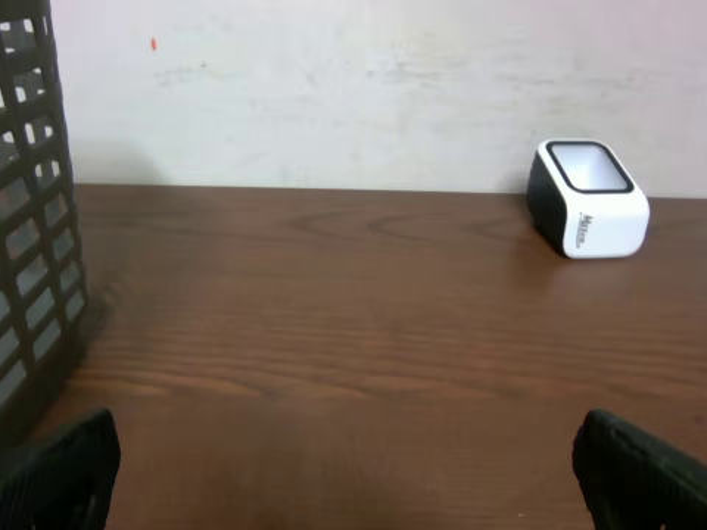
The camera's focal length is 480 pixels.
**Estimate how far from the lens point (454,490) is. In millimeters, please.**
About 264 mm.

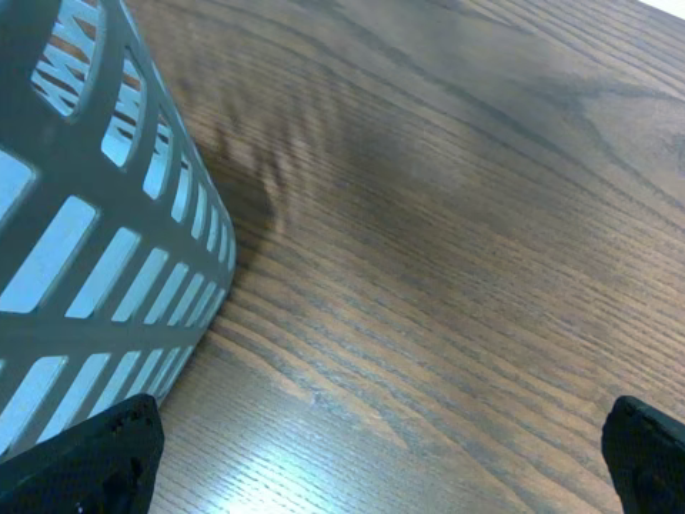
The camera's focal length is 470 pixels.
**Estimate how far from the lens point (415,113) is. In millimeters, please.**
About 309 mm.

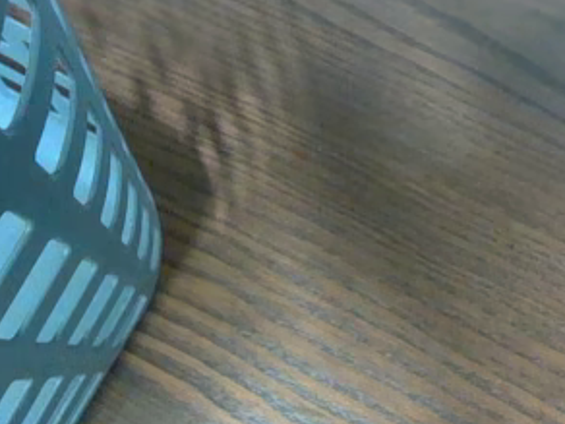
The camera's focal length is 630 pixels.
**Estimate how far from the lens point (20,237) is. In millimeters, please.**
About 129 mm.

